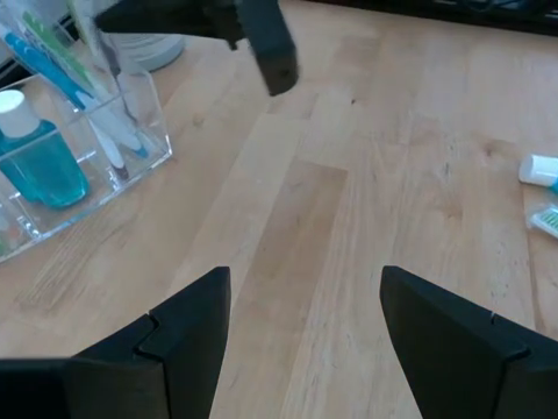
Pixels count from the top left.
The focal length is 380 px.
TCP to the holder at (33, 139) along tool axis (centimeters): 14.3
the holder at (33, 139) lateral offset from jaws (centimeters; count right as positive): -16.2
vertical aim offset for the holder at (33, 139), gripper frame (centimeters; positive means down): -1.9
